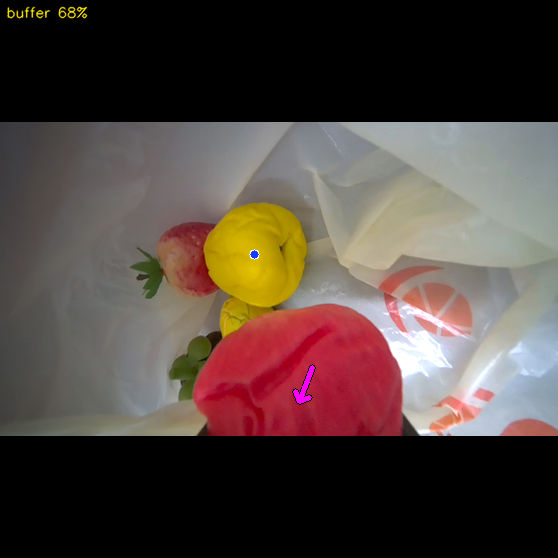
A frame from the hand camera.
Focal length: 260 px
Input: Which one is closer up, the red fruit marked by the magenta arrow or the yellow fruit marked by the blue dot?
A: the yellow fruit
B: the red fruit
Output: B: the red fruit
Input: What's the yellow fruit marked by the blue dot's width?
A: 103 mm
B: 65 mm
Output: B: 65 mm
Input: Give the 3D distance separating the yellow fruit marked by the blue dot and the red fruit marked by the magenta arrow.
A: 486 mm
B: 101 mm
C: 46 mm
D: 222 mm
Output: B: 101 mm
